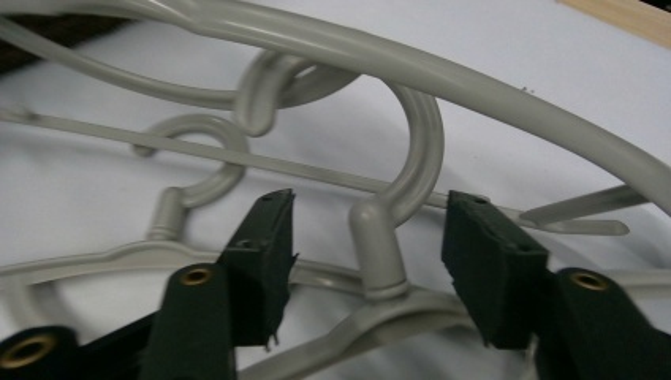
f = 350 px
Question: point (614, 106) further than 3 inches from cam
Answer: yep

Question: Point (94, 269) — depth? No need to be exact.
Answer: ~6 inches

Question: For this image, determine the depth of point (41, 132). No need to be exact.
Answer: ~8 inches

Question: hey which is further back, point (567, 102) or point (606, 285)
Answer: point (567, 102)

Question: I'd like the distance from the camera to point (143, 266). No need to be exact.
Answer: ~6 inches

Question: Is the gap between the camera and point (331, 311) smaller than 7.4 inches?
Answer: yep

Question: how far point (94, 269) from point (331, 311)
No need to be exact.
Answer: ~4 inches

